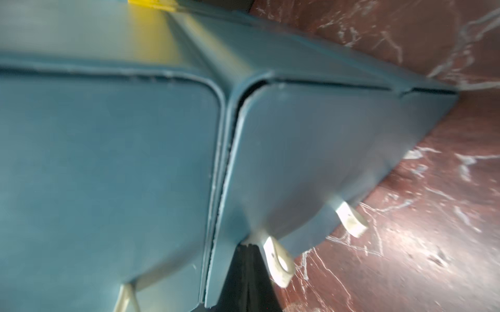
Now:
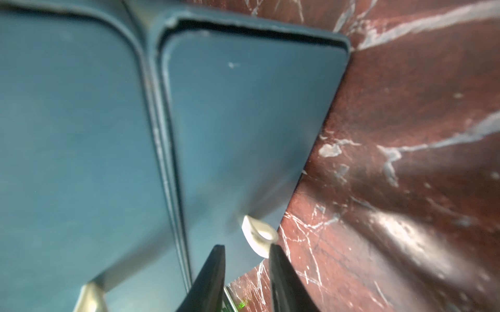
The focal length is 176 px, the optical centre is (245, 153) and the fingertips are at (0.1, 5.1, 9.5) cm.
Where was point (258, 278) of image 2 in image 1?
[303, 257]
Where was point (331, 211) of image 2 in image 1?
[404, 198]
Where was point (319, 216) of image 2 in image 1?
[390, 202]
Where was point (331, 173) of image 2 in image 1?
[409, 170]
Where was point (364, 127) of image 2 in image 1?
[447, 140]
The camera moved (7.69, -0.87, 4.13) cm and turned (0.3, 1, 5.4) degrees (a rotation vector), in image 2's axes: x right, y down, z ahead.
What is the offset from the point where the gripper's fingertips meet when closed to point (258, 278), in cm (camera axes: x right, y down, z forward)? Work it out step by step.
Same point in image 1: (303, 257)
Lens distortion: small
Corrected for the turn = (303, 257) rotated by (-0.3, -1, -5.4) degrees = (309, 252)
Parallax in x = 309 − 258 = 51 px
Pixels from centre = 309 − 245 = 64 px
Depth = (focal length × move right − pixels from centre × move ahead) ÷ parallax = (176 × 7.69 − 64 × 4.13) ÷ 51 = (1353.44 − 264.32) ÷ 51 = 1089.12 ÷ 51 = 21.4 cm
Right of the camera ≈ 1.6 cm
Down from the camera ≈ 14.2 cm
From the fingertips = (right, down, depth) − fingertips = (1.6, 14.2, 21.4) − (0.1, 5.1, 9.5) = (1.5, 9.1, 11.9) cm
Between the fingers? no
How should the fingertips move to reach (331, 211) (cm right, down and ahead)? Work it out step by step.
Same point in image 1: (404, 198)
Lens distortion: small
Corrected for the turn = (404, 198) rotated by (-0.3, -1, -5.4) degrees = (402, 183)
Parallax in x = 402 − 331 = 71 px
Pixels from centre = 402 − 245 = 157 px
Depth = (focal length × move right − pixels from centre × move ahead) ÷ parallax = (176 × 7.69 − 157 × 4.13) ÷ 71 = (1353.44 − 648.41) ÷ 71 = 705.03 ÷ 71 = 9.9 cm
Right of the camera ≈ 4.8 cm
Down from the camera ≈ 3.0 cm
From the fingertips = (right, down, depth) − fingertips = (4.8, 3.0, 9.9) − (0.1, 5.1, 9.5) = (4.7, -2.1, 0.4) cm
Between the fingers? maybe
